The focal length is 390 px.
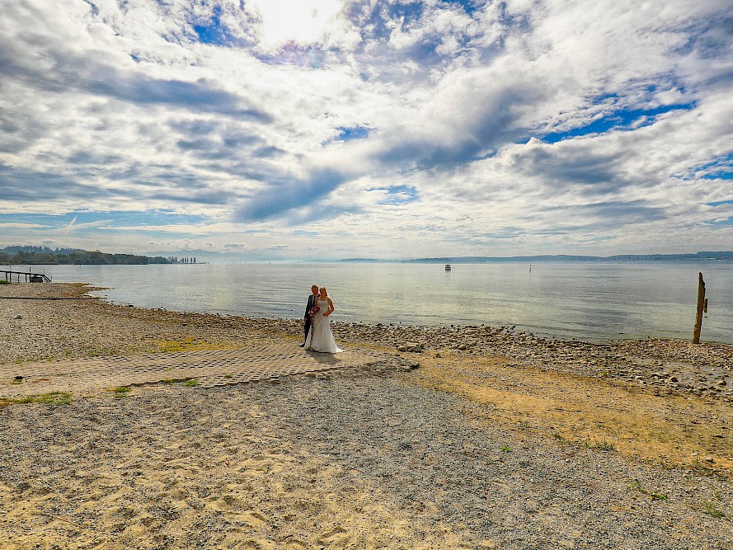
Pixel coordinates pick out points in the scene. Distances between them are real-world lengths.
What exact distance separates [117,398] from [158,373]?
2.57m

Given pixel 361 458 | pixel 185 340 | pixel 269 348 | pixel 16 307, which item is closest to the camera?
pixel 361 458

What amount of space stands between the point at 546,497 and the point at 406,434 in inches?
117

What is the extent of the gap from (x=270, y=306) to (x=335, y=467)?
3859cm

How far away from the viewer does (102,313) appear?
32895 mm

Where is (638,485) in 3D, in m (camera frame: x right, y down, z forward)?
(4.48, 3.47, 6.31)

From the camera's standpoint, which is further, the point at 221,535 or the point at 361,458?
the point at 361,458

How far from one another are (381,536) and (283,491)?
5.38ft

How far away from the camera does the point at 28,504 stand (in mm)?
5247

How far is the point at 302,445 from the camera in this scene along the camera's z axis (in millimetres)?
7358

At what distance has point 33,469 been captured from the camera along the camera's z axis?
6120 mm

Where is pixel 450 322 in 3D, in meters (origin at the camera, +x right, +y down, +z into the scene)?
(7.03, 4.02, 32.50)

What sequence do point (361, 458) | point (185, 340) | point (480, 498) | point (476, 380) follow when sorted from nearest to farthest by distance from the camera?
point (480, 498) → point (361, 458) → point (476, 380) → point (185, 340)

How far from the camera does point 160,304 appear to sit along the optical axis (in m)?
45.3

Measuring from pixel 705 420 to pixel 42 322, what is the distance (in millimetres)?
31433

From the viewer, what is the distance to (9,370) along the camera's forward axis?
1203 cm

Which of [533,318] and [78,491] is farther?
[533,318]

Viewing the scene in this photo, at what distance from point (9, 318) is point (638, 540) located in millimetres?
31734

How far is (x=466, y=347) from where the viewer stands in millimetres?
21705

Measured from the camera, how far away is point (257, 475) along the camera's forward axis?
6.17 m

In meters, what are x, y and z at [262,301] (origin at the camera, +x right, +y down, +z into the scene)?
(-12.74, 3.32, 49.11)

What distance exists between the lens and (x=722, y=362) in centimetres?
1882

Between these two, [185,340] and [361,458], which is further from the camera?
[185,340]
